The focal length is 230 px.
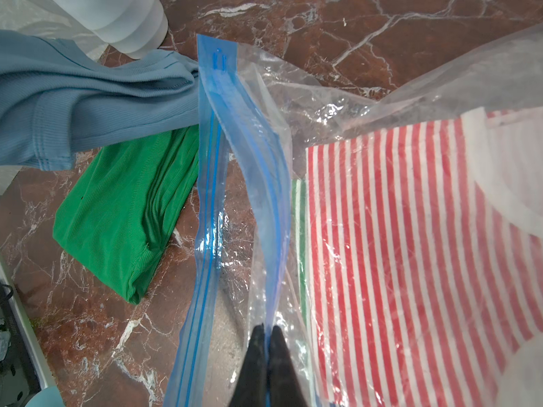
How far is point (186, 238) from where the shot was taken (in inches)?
10.70

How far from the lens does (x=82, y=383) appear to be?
0.875 ft

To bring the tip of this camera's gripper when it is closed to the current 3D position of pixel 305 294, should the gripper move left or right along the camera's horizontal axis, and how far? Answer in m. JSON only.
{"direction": "right", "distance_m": 0.031}

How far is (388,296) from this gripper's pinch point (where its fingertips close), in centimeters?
12.8

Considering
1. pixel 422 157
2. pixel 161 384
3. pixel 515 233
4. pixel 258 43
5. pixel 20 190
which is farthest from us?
pixel 20 190

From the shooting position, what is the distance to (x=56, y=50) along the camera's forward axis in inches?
8.19

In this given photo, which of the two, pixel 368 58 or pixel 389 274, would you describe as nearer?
pixel 389 274

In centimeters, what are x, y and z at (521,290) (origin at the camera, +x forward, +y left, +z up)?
(15.3, -16.2, -5.3)

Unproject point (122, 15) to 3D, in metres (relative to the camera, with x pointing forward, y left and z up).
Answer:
(0.311, 0.205, 0.242)

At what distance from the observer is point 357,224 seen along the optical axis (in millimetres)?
198

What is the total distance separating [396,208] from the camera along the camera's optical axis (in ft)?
0.62

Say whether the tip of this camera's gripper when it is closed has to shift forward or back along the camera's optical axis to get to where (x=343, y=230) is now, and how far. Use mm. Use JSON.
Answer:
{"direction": "forward", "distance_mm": 106}

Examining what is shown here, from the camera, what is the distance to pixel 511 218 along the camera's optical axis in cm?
15.8

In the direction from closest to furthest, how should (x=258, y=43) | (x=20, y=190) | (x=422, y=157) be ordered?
(x=422, y=157), (x=258, y=43), (x=20, y=190)

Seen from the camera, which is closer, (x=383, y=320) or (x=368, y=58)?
(x=383, y=320)

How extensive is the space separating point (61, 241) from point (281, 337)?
0.37 metres

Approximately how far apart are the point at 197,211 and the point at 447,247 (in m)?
0.24

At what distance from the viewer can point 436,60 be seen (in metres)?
0.23

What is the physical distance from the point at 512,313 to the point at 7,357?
549mm

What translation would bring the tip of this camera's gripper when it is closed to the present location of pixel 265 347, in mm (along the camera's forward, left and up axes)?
(-15, 0, 4)

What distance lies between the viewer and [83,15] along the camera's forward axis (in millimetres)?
301

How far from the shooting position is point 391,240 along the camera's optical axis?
187 millimetres

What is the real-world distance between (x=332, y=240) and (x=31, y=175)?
534 mm

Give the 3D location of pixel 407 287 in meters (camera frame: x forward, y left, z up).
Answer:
(0.179, -0.104, -0.060)

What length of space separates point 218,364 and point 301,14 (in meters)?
0.40

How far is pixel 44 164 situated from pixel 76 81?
3.05 inches

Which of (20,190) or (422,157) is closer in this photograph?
(422,157)
